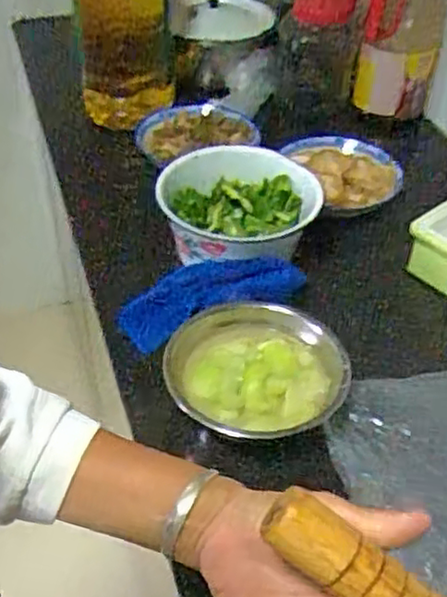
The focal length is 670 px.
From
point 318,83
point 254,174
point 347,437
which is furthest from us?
point 318,83

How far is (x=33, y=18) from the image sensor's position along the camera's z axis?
1.115 meters

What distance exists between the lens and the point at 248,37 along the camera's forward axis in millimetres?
1184

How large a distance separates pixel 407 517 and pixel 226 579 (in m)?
0.106

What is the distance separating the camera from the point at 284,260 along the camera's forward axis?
749 mm

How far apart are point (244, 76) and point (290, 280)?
1.604 ft

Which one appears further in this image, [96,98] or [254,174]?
[96,98]

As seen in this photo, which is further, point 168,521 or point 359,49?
point 359,49

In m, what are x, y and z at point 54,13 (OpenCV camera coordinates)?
(-0.269, -0.446, 1.098)

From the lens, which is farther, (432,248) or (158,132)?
(158,132)

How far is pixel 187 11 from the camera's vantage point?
122.5 centimetres

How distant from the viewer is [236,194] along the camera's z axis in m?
0.816

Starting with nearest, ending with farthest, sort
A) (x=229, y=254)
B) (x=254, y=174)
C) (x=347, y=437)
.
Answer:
(x=347, y=437), (x=229, y=254), (x=254, y=174)

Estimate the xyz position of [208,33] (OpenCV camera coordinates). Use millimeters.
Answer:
(-29, -456, 1223)

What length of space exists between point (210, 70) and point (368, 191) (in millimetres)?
384

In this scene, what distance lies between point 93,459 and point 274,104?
928mm

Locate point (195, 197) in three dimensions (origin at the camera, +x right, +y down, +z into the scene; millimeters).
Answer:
(-34, -118, 813)

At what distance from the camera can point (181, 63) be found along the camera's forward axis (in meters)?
1.169

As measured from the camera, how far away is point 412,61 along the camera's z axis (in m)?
1.069

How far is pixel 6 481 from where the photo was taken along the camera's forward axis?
39.1 centimetres

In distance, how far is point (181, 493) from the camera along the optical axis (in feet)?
1.316

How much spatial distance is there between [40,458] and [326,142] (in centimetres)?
74.0

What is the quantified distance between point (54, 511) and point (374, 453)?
0.341m
